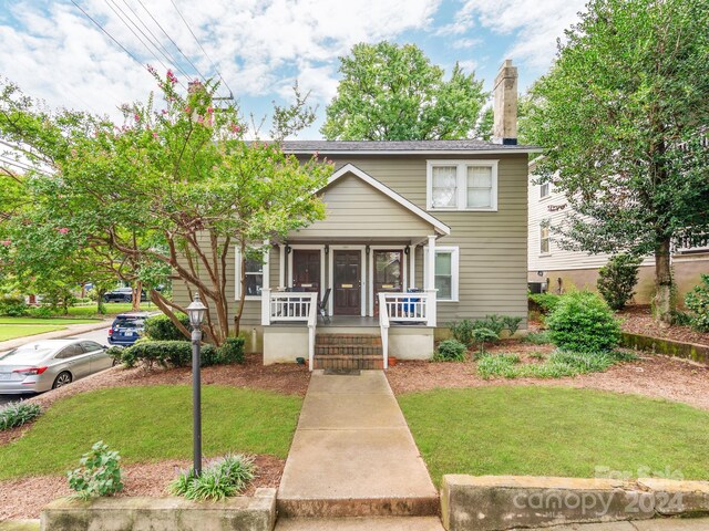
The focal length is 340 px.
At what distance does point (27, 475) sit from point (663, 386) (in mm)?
9767

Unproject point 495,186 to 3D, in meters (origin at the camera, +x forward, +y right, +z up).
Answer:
(11.26, 4.63, 2.60)

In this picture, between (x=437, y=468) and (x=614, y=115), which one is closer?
(x=437, y=468)

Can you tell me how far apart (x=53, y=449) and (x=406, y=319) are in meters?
6.89

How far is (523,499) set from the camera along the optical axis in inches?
122

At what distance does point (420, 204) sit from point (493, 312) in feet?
14.1

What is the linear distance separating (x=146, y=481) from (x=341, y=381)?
4.05 meters

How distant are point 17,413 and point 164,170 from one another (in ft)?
15.4

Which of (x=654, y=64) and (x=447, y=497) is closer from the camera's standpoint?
(x=447, y=497)

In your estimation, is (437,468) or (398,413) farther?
(398,413)

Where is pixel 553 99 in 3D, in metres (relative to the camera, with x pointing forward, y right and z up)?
(11.10, 6.43, 5.39)

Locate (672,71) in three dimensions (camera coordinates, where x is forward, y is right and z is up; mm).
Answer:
(8727, 8095, 4941)

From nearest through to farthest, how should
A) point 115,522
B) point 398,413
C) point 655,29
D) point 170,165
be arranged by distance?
point 115,522 → point 398,413 → point 170,165 → point 655,29

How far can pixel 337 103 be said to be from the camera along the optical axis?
23859mm

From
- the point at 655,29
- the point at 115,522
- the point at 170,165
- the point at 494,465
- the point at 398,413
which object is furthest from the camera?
the point at 655,29

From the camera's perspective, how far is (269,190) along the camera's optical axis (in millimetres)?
6406

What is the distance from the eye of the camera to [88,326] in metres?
19.5

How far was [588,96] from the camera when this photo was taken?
372 inches

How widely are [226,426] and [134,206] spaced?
410 cm

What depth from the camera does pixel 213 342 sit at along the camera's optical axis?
29.2 ft

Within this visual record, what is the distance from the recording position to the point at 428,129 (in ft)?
73.9

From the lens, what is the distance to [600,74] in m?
9.33

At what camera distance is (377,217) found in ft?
28.8
